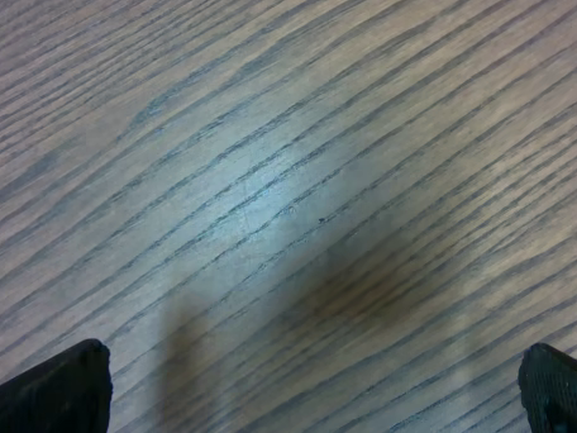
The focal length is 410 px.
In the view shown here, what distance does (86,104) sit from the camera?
159 mm

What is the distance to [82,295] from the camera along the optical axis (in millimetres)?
153

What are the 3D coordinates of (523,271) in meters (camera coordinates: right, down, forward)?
(0.087, 0.020, 0.144)

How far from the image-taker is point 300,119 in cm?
15.4

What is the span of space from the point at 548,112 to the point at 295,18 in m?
0.10

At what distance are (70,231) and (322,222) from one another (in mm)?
91

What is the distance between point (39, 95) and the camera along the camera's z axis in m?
0.16

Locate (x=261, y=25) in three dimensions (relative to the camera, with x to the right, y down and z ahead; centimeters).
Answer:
(-1.0, -7.3, 15.8)

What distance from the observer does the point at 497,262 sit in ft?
0.47

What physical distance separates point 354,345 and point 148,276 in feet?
0.26

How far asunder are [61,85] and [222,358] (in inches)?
4.62

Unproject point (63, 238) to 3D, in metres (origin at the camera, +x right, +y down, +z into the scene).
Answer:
(-0.080, 0.008, 0.155)

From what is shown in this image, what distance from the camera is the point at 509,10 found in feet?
0.50

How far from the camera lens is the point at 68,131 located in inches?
6.24

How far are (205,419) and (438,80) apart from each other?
151 millimetres

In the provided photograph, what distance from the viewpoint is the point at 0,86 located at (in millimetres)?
161

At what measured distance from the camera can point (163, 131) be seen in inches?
6.16

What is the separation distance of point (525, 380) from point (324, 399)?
0.244 ft
